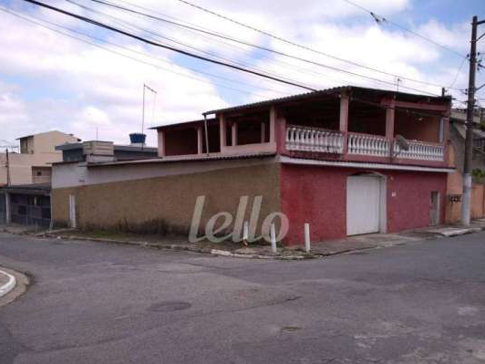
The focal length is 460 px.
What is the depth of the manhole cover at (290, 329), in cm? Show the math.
Endpoints: (280, 329), (302, 329)
Physical size: about 27.1 cm
Apparent size = 302 - 280 = 22 px
Distance from the camera = focal length * physical size / apparent size = 460 * 27.1 / 22 = 566.6 cm
